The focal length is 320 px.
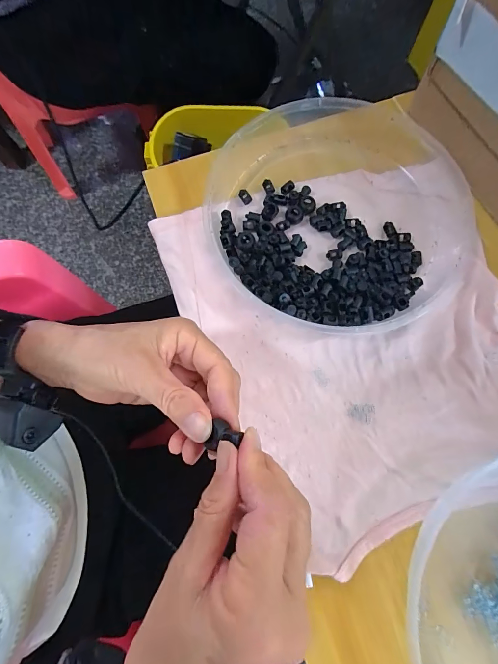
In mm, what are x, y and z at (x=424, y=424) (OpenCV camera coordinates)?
(147, 77, 273)

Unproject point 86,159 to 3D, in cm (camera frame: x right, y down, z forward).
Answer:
(-48.8, -51.9, 96.0)

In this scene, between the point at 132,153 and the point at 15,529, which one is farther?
the point at 132,153

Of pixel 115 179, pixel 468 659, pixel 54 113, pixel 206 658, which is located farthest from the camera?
pixel 115 179

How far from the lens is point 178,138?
0.527m

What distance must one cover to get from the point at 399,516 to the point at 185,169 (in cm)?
38.7

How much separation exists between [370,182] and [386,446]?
0.258m

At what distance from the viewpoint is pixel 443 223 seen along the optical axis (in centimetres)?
31.2

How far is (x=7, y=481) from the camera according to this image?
26.1cm

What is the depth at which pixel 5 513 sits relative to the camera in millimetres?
247

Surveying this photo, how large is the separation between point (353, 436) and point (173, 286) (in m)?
0.207

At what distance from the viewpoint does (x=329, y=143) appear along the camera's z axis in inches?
13.67

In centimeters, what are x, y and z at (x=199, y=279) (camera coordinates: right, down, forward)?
(-4.7, -5.1, 31.1)

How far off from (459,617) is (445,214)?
331 millimetres

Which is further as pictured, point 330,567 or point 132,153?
point 132,153

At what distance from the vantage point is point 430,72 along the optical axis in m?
0.309

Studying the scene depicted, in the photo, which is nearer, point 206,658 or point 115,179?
point 206,658

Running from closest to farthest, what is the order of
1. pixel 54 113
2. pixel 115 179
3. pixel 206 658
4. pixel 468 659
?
pixel 206 658
pixel 468 659
pixel 54 113
pixel 115 179

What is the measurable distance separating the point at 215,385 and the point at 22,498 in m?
0.197

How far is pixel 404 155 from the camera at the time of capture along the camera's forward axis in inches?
13.28

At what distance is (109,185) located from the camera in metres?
0.940

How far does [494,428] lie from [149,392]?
0.275 m

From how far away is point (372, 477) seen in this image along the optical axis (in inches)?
10.38
